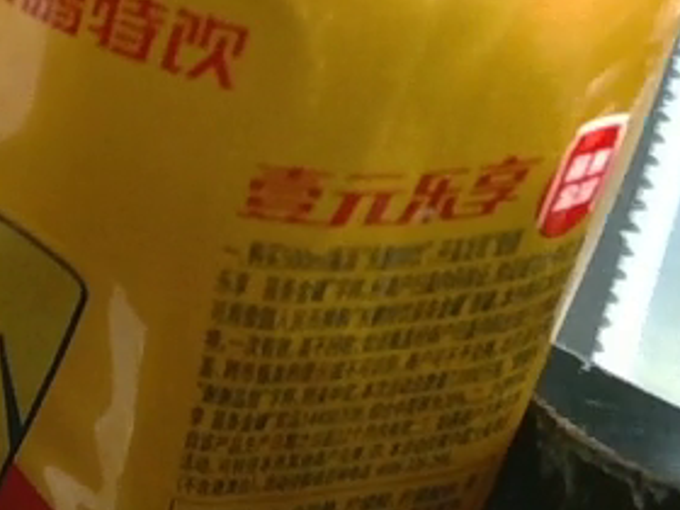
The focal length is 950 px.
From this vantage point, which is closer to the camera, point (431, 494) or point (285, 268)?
point (285, 268)

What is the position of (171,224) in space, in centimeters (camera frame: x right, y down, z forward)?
(-1.2, -0.2, 6.9)

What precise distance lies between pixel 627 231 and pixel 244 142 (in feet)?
1.296

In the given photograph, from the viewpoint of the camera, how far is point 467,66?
0.064m

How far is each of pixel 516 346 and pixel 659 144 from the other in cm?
38.8

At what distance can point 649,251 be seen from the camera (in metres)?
0.441

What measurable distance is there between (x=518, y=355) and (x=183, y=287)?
31mm

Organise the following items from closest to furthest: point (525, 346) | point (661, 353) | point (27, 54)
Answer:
point (27, 54) < point (525, 346) < point (661, 353)

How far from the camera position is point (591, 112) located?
0.234 ft

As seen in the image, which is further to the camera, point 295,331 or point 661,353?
point 661,353

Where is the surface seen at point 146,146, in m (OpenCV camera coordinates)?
(-0.013, -0.008, 0.065)

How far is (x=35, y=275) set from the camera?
0.247 feet

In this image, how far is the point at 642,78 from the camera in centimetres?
7.4

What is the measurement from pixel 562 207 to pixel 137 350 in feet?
0.114

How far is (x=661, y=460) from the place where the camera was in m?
0.072

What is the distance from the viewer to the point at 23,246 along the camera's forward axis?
7.4 cm

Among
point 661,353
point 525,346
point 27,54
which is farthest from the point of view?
point 661,353

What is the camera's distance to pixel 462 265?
7.5 centimetres

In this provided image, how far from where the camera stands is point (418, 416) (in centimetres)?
8.5

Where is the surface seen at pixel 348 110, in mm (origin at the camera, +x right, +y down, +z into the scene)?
(1, -10, 64)

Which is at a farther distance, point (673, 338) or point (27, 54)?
point (673, 338)

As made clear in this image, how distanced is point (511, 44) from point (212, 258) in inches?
1.01
